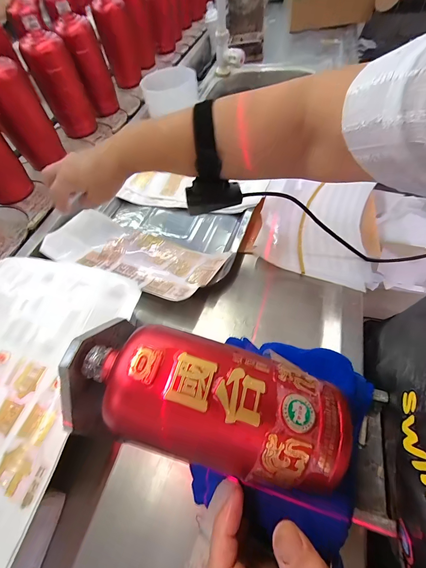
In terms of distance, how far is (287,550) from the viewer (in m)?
0.14

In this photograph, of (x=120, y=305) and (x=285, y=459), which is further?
(x=120, y=305)

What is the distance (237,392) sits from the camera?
16.6 centimetres

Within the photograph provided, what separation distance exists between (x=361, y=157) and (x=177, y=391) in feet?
0.74

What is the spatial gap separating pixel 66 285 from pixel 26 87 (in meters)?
0.41

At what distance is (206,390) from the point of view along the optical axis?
164 mm

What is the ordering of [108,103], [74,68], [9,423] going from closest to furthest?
[9,423] < [74,68] < [108,103]

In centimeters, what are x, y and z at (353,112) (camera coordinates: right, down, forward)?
(10.4, -12.7, 19.3)

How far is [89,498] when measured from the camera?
267 mm

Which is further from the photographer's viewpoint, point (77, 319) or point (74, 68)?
point (74, 68)

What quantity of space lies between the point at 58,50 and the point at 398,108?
614mm

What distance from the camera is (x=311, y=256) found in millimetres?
358

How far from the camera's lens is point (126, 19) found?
2.186ft

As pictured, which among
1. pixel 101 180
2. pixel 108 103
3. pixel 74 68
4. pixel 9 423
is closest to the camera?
pixel 9 423

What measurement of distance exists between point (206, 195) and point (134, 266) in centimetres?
14.4

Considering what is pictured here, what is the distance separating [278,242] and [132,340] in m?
0.27

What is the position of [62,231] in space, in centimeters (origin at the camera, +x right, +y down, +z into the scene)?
(-24.3, -8.5, 42.0)

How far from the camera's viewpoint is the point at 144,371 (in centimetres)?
16.6

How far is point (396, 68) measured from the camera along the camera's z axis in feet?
0.57

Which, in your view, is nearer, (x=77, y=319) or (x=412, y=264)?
(x=77, y=319)

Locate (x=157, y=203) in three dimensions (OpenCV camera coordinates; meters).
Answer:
(-0.100, -0.144, 0.469)

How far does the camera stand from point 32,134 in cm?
48.5

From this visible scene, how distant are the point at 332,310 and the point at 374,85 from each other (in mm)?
230
